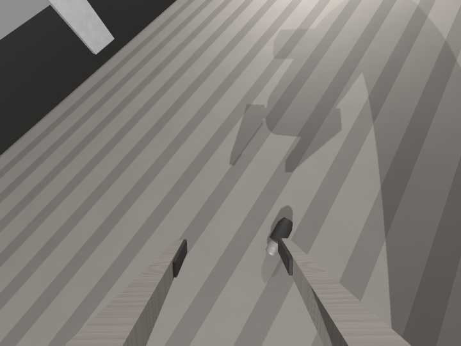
How far from the camera would you say the plug at x=279, y=232 is?
(a) 17.5 centimeters (b) 26.0 centimeters
-> (a) 17.5 centimeters
Tell me the sideways offset of the plug at x=279, y=232 relative to the end effector.
(a) 4.8 centimeters left (b) 4.8 centimeters right
-> (b) 4.8 centimeters right
If you want to line up with the spot at x=439, y=118, is it a left or a right move?
(a) right (b) left
-> (a) right
How far would the fingers have to move in a straight line to touch the spot at x=373, y=153?
(a) 50.9 centimeters (b) 31.8 centimeters (c) 19.9 centimeters (d) 81.4 centimeters
-> (c) 19.9 centimeters
Forward gap along the approach axis between gripper tips and the spot at x=439, y=118?
(a) 4.9 centimeters (b) 9.8 centimeters
-> (b) 9.8 centimeters
Compute the distance between the fingertips and the spot at x=205, y=47.
(a) 26.1 centimeters (b) 38.3 centimeters
-> (b) 38.3 centimeters
Looking at this wrist-camera photo, should the end effector go up or down to be pointed right at the spot at x=439, y=118?
(a) down (b) up
-> (b) up
